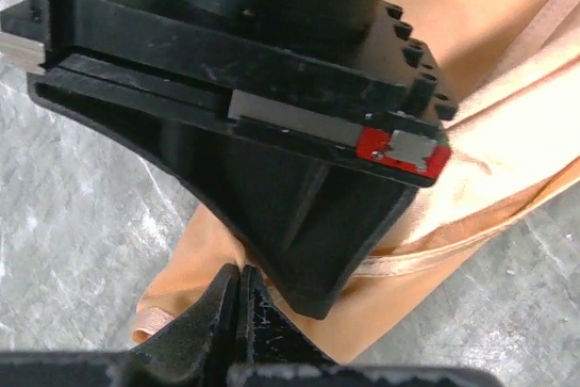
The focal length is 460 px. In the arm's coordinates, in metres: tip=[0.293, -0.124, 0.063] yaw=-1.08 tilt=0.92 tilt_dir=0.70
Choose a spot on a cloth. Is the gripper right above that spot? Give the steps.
Cloth: at (572, 41)
Going straight down, the gripper lands at: (279, 260)
Gap right in the image ≈ 0.102 m
Gap up in the image ≈ 0.077 m
Image right, in the arm's axes = (cos(yaw), sin(yaw)) = (cos(-1.08), sin(-1.08)) = (0.471, -0.882)
Image up, in the arm's axes = (-sin(yaw), cos(yaw)) = (0.882, 0.471)
Move = gap right × image right + gap up × image up = 0.102 × (0.471, -0.882) + 0.077 × (0.882, 0.471) = (0.116, -0.054) m
Goal = tip + move = (0.293, -0.124) + (0.116, -0.054) = (0.409, -0.178) m
Length of the move = √(0.116² + (-0.054)²) = 0.128 m
Lined up (within 0.02 m)? 0.128 ≥ 0.02, so no
